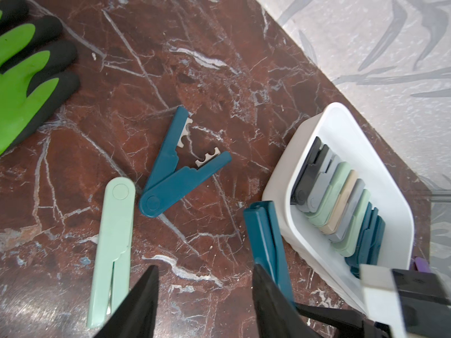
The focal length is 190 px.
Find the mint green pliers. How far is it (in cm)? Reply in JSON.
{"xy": [113, 233], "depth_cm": 20.2}
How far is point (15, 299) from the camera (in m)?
0.183
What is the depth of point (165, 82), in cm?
27.3
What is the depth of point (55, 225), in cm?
20.2
